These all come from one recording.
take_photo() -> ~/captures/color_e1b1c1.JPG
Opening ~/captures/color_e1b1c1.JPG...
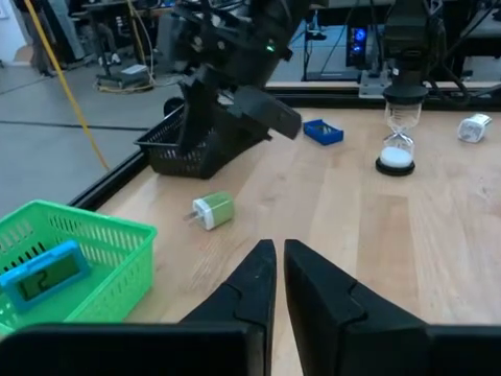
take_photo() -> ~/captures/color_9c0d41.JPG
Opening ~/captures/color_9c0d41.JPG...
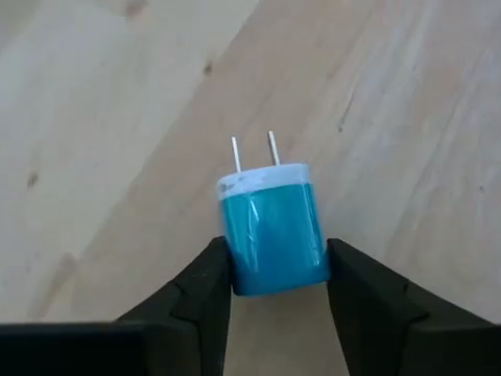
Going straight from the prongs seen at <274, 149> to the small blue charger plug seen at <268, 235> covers 1.6 inches.
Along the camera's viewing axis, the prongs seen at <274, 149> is 4.7 inches out.
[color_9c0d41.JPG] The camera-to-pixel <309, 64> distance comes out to 5.2 inches.
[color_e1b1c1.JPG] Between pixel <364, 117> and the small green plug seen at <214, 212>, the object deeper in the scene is pixel <364, 117>.
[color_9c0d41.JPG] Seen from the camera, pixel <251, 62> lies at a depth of 5.2 inches.
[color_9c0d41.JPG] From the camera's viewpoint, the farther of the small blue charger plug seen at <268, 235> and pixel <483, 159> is pixel <483, 159>.
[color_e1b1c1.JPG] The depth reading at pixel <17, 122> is 128.4 inches.
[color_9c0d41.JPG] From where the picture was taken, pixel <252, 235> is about 3.5 inches away.
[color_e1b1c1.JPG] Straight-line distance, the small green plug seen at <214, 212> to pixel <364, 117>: 14.2 inches.
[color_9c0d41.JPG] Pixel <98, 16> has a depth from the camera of 5.6 inches.
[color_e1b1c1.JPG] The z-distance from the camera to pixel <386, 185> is 15.7 inches.
